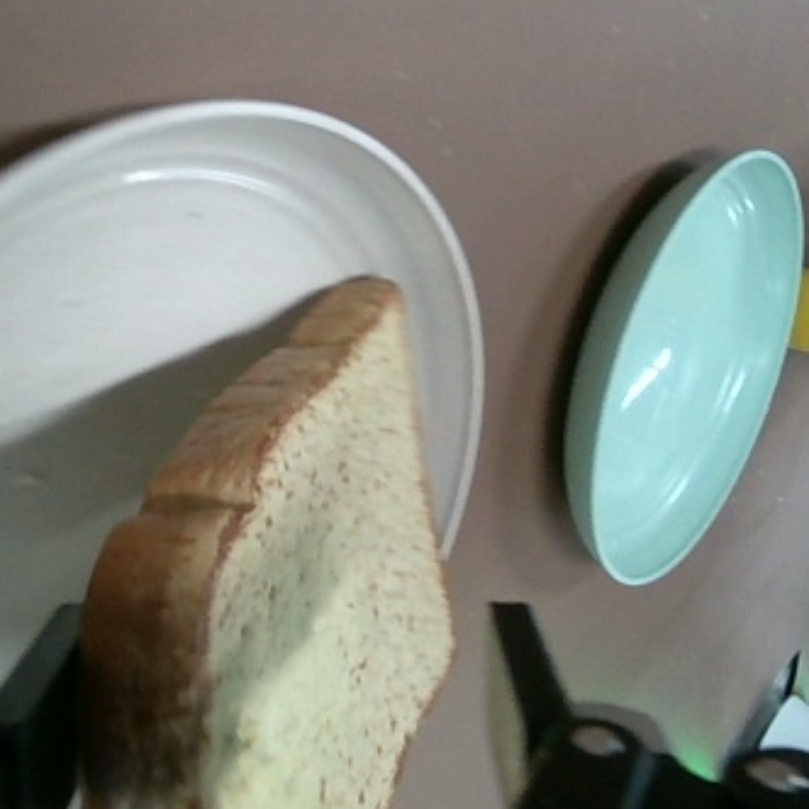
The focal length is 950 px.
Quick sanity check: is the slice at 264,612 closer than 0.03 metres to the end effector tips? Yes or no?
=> yes
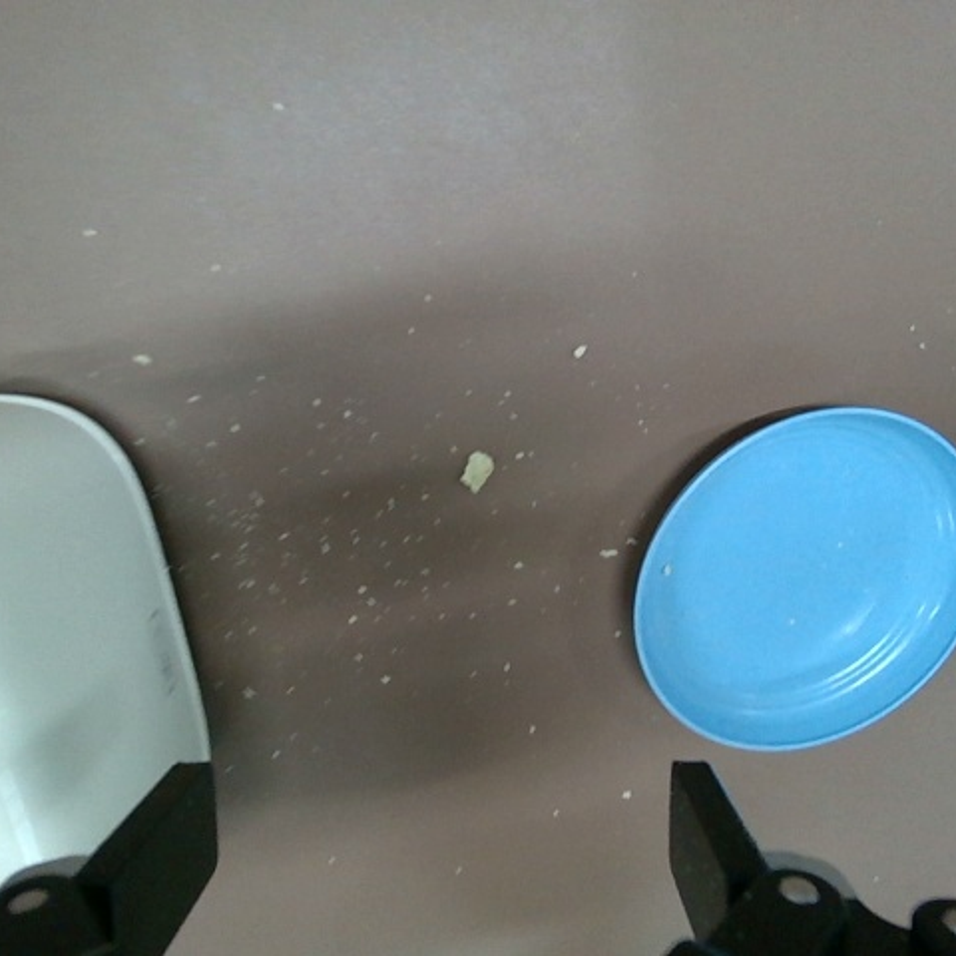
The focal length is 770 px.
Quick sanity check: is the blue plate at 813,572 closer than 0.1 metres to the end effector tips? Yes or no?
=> no
